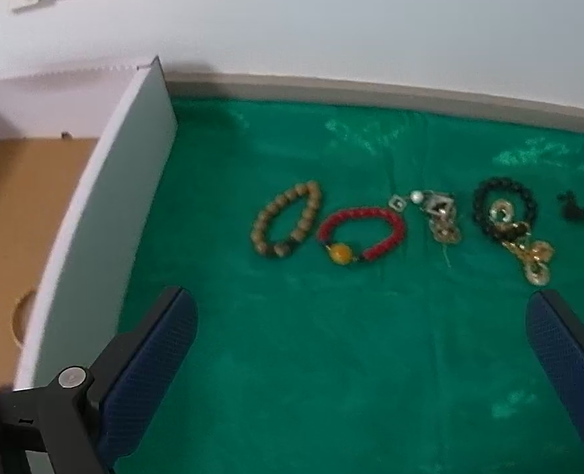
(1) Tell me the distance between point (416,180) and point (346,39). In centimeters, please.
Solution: ~15.4 centimetres
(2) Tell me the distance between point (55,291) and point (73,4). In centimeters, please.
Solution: ~32.0 centimetres
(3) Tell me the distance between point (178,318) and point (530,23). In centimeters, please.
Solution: ~39.0 centimetres
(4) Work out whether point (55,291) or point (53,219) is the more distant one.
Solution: point (53,219)
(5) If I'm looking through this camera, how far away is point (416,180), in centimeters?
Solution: ~37.9 centimetres
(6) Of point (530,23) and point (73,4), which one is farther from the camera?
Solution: point (73,4)
